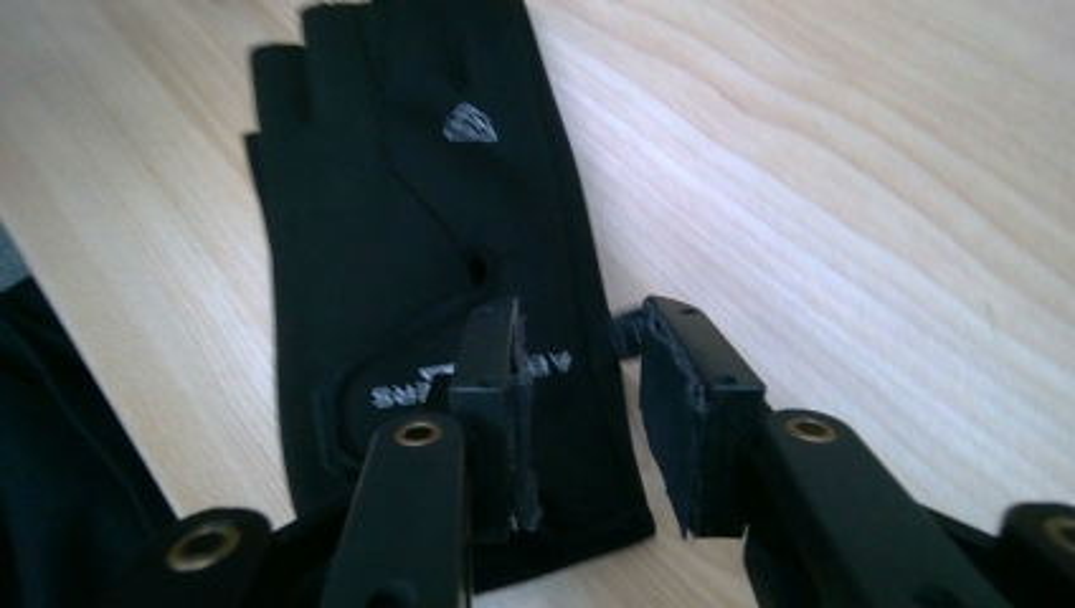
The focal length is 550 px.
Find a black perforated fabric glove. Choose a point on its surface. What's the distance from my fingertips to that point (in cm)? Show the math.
Where the fingertips would meet: pixel (580, 335), depth ≈ 11.2 cm
Black perforated fabric glove: pixel (419, 188), depth ≈ 17.9 cm
Ahead = object depth - fingertip depth = 17.9 - 11.2 = 6.7 cm
Right of the fingertips ≈ -4.7 cm
Down from the fingertips ≈ -4.4 cm
Straight-line distance = sqrt(ahead^2 + right^2 + down^2) = sqrt(6.7^2 + (-4.7)^2 + (-4.4)^2) = 9.3 cm
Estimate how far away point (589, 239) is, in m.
0.176
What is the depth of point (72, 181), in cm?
21.9
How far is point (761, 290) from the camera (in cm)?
17.1
